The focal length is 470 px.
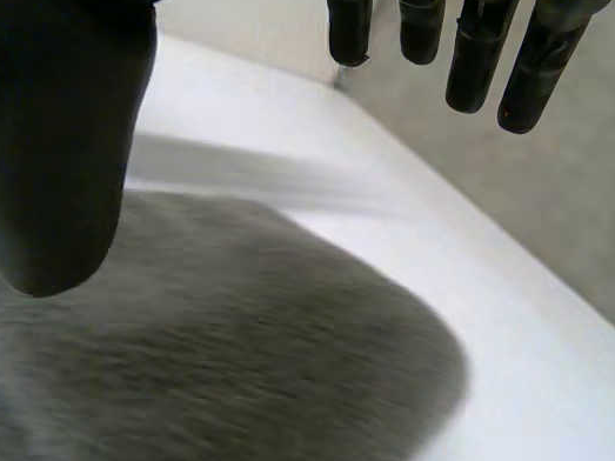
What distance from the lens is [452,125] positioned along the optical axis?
766 mm

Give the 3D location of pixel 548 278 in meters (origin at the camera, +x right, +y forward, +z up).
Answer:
(0.330, 0.617, -0.065)

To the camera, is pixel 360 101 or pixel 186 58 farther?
pixel 360 101

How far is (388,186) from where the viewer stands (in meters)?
0.616

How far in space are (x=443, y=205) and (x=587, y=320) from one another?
0.236 meters

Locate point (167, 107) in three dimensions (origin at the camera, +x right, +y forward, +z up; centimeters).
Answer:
(-14.9, 50.0, 13.1)

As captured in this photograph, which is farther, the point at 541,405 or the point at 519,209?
the point at 519,209

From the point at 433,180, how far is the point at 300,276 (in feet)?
1.521

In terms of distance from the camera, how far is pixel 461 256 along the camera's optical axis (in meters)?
0.538

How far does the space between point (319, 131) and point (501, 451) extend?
19.09 inches

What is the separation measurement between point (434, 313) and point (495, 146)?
16.42 inches

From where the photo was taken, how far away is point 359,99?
0.922 meters

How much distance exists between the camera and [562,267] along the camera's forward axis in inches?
24.95

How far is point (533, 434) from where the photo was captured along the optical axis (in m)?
0.324

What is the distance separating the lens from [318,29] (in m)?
0.852

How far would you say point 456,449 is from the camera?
277 mm
